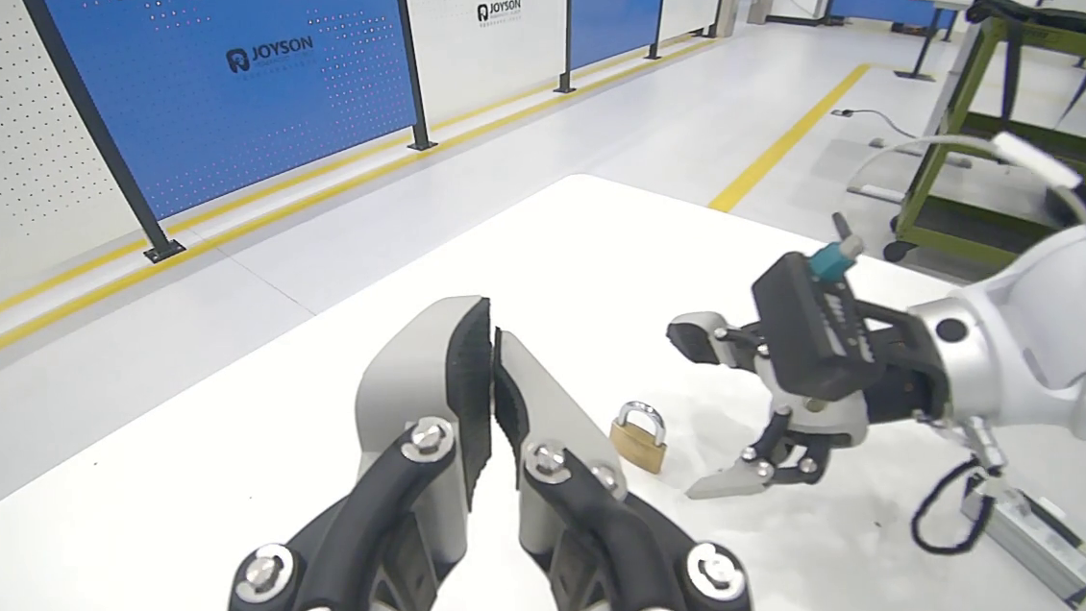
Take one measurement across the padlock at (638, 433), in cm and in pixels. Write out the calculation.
Actual size ≈ 4.4 cm
Edge pixels: (612, 420), (666, 447)
Apparent size = √((666 - 612)² + (447 - 420)²) = 60 px
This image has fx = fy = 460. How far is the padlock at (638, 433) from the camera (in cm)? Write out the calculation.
Depth = focal length × actual size / apparent size = 460 × 4.4 / 60 = 33.7 cm
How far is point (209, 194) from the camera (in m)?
1.90
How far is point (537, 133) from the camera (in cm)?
265.6
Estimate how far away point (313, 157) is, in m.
2.19
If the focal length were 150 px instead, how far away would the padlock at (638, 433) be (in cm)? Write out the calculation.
Depth = focal length × actual size / apparent size = 150 × 4.4 / 60 = 11.0 cm
